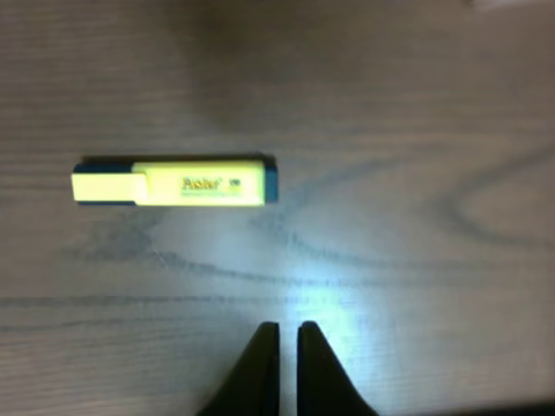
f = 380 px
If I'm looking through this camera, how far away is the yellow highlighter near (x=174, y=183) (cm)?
About 21.5 centimetres.
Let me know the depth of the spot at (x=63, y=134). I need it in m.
Estimated at 0.218 metres.
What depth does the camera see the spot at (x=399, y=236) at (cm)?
Around 24.2 centimetres.
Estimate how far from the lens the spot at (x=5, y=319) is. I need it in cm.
That's 24.4 centimetres.
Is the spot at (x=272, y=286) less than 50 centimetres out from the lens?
yes
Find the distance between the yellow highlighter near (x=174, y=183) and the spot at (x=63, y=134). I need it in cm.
Looks like 7.1 centimetres.
